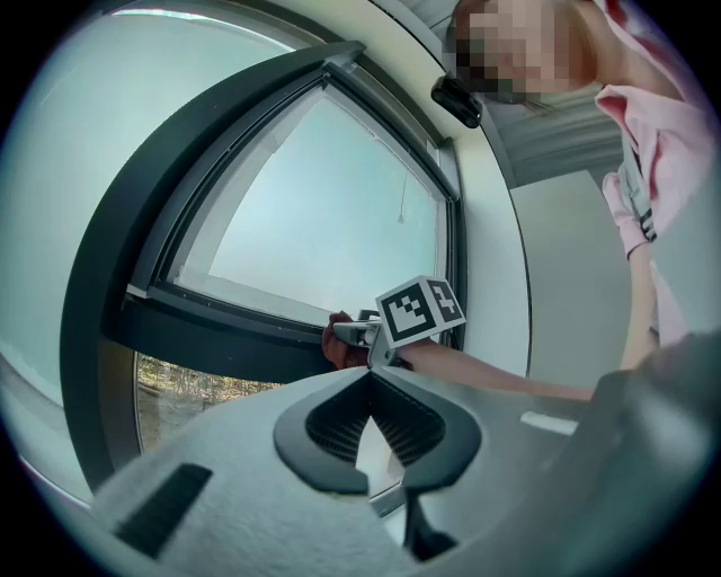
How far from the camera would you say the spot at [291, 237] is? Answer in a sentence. Measured from the camera, the spot at [291, 237] is 34.3 cm away.
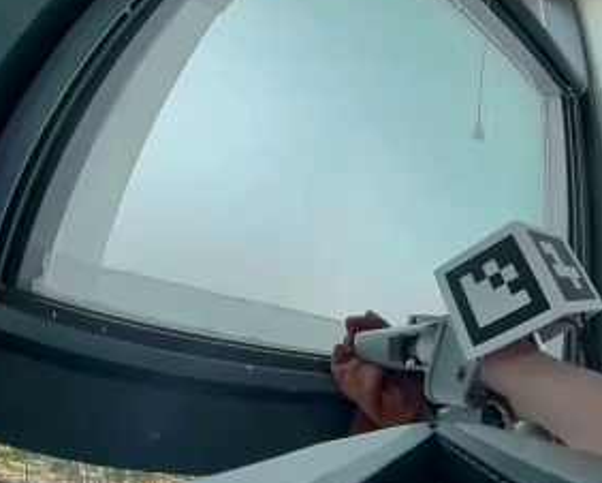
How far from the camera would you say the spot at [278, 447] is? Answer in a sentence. Measured from the camera, the spot at [278, 447] is 24.9 cm away.
